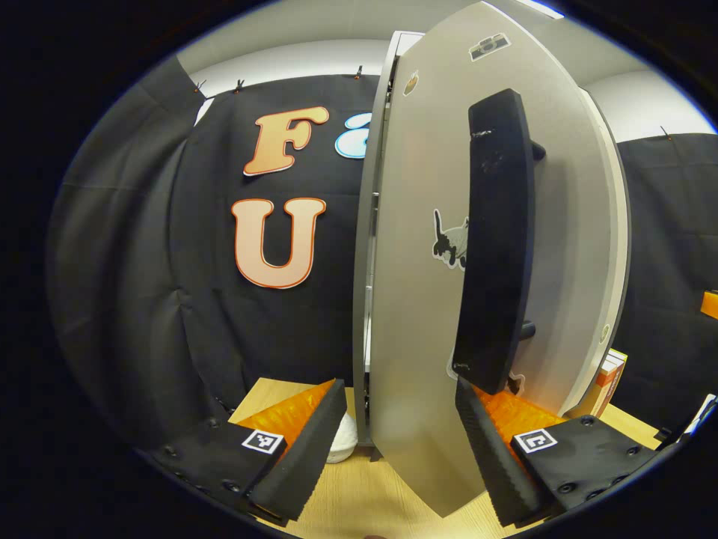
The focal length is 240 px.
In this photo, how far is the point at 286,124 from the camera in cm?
72.2

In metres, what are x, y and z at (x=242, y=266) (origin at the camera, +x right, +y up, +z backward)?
(-0.406, 0.012, -0.762)

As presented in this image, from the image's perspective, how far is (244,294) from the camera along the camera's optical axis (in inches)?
30.32

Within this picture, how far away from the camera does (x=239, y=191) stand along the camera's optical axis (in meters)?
0.745

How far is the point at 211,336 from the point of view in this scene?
782mm

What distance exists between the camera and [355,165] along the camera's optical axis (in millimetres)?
718

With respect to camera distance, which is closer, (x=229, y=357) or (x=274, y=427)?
(x=274, y=427)

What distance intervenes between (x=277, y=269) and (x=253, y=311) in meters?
0.193

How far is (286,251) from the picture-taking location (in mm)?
751

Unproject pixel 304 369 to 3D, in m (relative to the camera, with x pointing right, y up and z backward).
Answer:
(-0.210, -0.405, -0.788)

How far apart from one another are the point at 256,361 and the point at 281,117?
1.057 m

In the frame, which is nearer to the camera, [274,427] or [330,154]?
[274,427]

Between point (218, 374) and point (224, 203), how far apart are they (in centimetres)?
75.9

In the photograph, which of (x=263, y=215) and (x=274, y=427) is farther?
(x=263, y=215)

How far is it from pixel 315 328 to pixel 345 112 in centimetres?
88.0

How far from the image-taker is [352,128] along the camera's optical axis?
0.710 metres

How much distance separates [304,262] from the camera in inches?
29.54

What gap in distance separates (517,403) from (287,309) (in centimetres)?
76.0

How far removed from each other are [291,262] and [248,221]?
0.227 metres

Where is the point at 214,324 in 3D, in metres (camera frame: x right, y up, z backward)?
(-0.569, -0.230, -0.781)

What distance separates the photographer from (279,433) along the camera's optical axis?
2.94 inches
